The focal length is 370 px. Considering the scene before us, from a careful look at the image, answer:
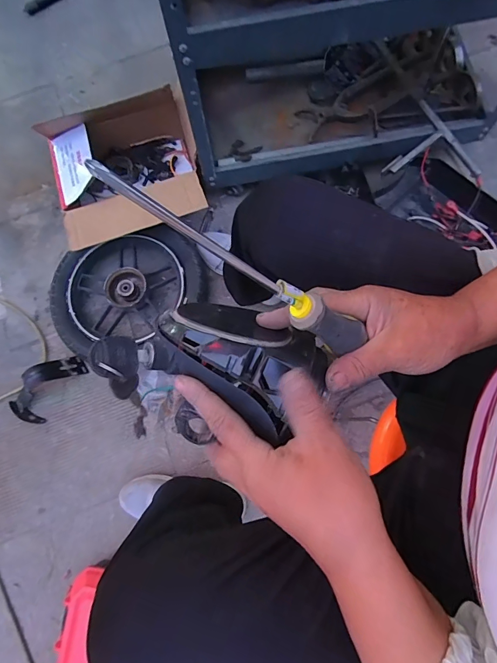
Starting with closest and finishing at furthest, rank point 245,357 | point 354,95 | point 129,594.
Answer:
point 245,357, point 129,594, point 354,95

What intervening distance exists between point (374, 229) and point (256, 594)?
379 millimetres

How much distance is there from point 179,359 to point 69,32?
145.5cm

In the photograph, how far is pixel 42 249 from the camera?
98.3 centimetres

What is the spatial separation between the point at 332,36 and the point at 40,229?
0.832 m

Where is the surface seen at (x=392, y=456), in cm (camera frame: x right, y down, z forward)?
(20.1, 17.5, 52.2)

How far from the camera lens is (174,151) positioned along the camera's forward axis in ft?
3.345

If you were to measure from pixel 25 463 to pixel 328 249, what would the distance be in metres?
0.837

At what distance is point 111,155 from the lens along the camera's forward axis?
0.948 m

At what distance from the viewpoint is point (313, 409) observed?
0.769 feet

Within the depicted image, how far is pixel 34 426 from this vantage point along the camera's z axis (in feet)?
2.824

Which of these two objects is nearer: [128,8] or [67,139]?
[67,139]

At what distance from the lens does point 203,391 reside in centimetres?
26.5

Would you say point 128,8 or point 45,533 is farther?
point 128,8

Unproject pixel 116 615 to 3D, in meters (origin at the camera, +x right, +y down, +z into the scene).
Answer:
(-0.123, 0.267, 0.350)

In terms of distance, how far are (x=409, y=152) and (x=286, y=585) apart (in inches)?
35.04

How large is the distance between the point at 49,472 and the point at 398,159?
1.068m

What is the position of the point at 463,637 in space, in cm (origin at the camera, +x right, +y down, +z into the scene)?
(12.8, 18.2, 22.2)

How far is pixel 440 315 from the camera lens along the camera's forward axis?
27.6 centimetres

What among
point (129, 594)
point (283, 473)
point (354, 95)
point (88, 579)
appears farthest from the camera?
point (354, 95)

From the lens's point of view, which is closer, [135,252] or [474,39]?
[135,252]

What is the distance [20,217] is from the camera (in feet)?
3.353

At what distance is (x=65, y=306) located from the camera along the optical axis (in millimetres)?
875
